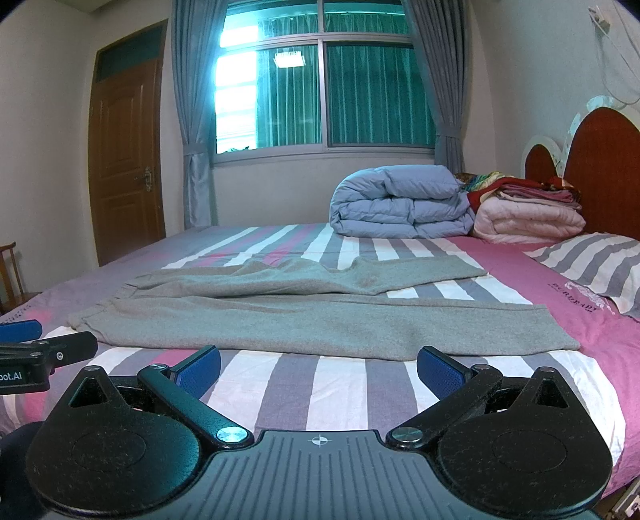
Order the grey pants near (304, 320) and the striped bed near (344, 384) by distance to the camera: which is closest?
striped bed
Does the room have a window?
Yes, there is a window on the back wall.
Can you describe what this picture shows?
A bedroom with a pair of grey pants laid out on a striped bed, folded bedding near the headboard, and black robot gripper parts in the foreground.
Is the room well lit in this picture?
Yes, the room is bright and easy to see.
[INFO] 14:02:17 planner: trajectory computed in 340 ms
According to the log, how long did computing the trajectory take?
340 ms
